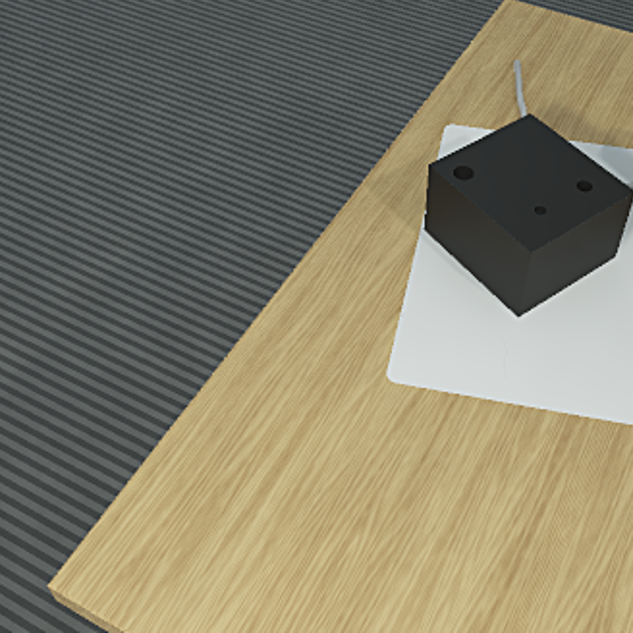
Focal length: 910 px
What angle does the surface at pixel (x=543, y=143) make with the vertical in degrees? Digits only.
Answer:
90
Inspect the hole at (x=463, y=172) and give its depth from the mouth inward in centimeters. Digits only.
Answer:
0.8
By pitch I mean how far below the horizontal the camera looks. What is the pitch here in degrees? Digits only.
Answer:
52
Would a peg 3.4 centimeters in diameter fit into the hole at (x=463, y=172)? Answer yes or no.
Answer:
No.
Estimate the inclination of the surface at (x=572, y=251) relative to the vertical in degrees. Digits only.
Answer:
0
